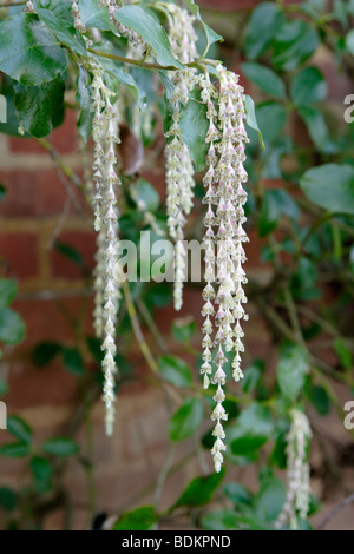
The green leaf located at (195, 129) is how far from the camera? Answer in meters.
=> 0.488 m
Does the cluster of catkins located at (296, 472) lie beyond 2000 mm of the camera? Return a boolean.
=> false
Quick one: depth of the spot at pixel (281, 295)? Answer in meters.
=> 0.904 m
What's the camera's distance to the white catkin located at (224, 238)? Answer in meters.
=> 0.478 m
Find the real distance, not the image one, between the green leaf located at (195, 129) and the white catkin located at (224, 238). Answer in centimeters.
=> 6.0 cm
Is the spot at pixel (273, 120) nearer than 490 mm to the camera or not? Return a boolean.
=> false
